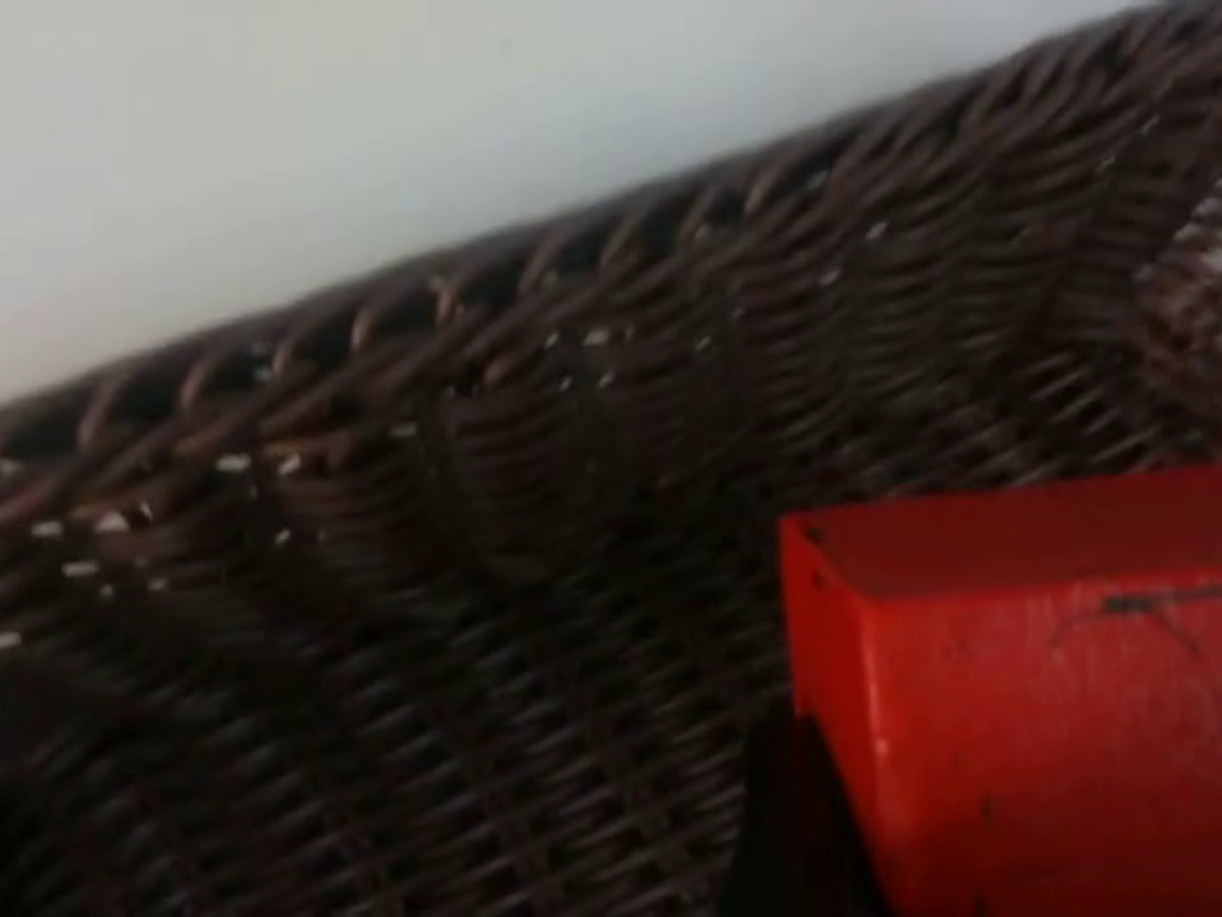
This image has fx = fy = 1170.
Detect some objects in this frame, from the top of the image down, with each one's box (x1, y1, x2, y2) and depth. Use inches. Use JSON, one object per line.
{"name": "brown wicker basket", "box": [0, 2, 1222, 915], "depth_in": 7.6}
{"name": "red box", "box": [783, 468, 1222, 917], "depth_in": 3.2}

